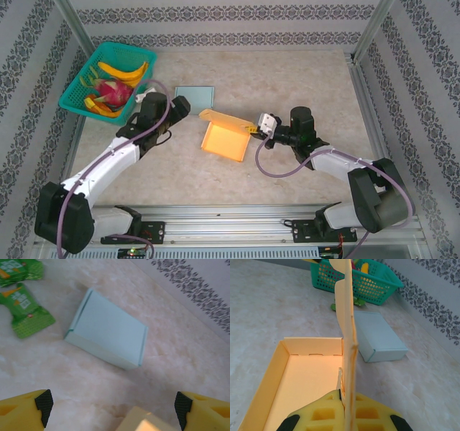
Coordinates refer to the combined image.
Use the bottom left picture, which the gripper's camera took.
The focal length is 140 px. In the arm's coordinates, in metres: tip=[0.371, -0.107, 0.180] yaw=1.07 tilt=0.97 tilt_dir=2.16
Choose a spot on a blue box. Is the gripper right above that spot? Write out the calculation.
Blue box: at (108, 329)
Where the gripper would land: (54, 398)
Offset right in the image ≈ 0.068 m
Offset up in the image ≈ 0.124 m
Image right, in the arm's axes = (cos(yaw), sin(yaw)) = (cos(1.07), sin(1.07)) = (0.480, 0.877)
Image up, in the arm's axes = (-sin(yaw), cos(yaw)) = (-0.877, 0.480)
Move = offset right × image right + offset up × image up = 0.068 × (0.480, 0.877) + 0.124 × (-0.877, 0.480) = (-0.076, 0.119) m
Goal = tip + move = (0.371, -0.107) + (-0.076, 0.119) = (0.295, 0.012) m
Length of the move = √((-0.076)² + 0.119²) = 0.141 m
Lined up (within 0.02 m)? 0.141 ≥ 0.02, so no
